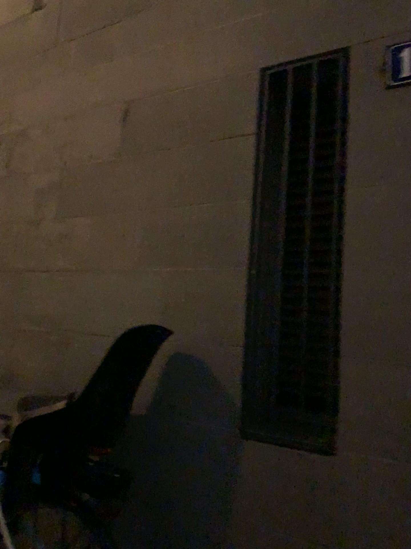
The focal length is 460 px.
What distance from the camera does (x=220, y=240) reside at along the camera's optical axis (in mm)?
1819

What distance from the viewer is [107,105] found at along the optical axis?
7.49 feet

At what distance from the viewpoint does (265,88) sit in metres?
1.85

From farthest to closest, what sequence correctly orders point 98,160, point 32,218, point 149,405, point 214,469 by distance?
point 32,218 > point 98,160 > point 149,405 > point 214,469

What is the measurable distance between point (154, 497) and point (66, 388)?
65 centimetres

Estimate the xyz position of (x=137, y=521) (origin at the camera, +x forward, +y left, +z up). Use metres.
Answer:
(1.79, 0.27, -0.99)

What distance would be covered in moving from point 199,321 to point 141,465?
623 millimetres

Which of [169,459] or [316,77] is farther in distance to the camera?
[316,77]

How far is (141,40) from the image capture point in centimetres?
221

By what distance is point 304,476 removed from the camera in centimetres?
151

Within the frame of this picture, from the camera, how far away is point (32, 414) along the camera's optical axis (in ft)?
5.89

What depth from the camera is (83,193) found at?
89.1 inches

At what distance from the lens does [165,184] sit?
2.01 meters

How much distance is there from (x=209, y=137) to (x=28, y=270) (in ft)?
3.92

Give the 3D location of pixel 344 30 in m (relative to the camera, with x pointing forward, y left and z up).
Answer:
(1.68, -0.51, 0.87)

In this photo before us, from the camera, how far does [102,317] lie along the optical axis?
6.82 feet

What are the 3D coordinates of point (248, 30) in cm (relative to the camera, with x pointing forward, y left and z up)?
(189, -18, 98)

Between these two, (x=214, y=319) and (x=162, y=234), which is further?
(x=162, y=234)

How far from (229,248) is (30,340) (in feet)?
3.86

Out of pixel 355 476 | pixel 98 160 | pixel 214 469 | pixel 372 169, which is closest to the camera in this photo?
pixel 355 476

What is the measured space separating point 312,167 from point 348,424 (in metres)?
1.06

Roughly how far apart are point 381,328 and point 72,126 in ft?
5.95

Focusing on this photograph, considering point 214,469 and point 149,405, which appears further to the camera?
point 149,405
